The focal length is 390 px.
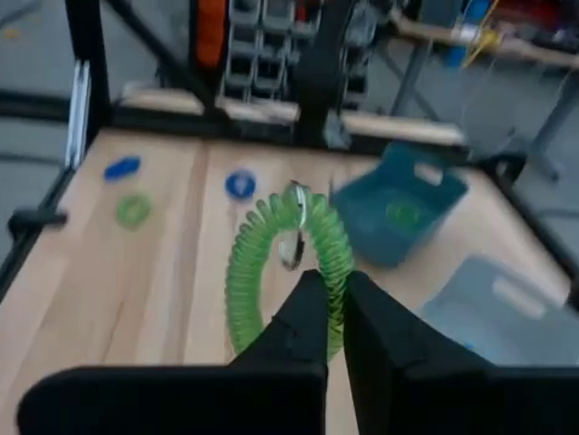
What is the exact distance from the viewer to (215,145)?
668mm

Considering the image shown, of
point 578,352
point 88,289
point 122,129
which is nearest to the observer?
point 578,352

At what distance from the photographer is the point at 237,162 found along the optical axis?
2.104 feet

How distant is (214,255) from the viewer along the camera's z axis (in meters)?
0.476

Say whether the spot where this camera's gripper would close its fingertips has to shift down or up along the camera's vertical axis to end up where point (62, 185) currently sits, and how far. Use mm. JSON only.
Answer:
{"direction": "up", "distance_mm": 63}

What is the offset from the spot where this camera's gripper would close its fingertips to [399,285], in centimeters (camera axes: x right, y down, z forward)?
(12.9, 6.8, 38.1)

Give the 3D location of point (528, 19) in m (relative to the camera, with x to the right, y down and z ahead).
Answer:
(2.202, -1.814, 3.499)

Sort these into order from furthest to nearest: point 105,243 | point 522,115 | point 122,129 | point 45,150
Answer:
1. point 522,115
2. point 45,150
3. point 122,129
4. point 105,243

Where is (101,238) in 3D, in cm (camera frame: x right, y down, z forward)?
(-22.6, 2.5, 46.6)

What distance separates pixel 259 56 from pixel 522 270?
1.980 metres

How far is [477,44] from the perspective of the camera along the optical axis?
80.24 inches

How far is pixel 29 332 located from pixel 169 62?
41.4 cm

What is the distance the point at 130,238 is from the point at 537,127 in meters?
3.581

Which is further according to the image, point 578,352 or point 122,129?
point 122,129

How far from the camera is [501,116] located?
3.221 metres

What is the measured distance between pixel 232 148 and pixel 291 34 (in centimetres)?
172.1

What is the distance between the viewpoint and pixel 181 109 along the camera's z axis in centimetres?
70.5

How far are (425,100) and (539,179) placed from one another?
1.096 metres

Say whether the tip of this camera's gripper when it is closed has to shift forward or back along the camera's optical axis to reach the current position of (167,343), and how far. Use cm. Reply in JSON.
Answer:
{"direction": "forward", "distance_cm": 26.8}

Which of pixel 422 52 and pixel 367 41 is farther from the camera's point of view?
pixel 422 52

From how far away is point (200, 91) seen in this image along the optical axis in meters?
0.621

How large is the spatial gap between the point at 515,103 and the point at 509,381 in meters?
4.168

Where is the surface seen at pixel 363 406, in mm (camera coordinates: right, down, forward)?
(15, 39, 79)

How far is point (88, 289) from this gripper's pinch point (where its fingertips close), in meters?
0.380

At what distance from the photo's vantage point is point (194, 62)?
255.3cm

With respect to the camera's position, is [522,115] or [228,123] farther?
[522,115]

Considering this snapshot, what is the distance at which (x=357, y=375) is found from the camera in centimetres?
8.2
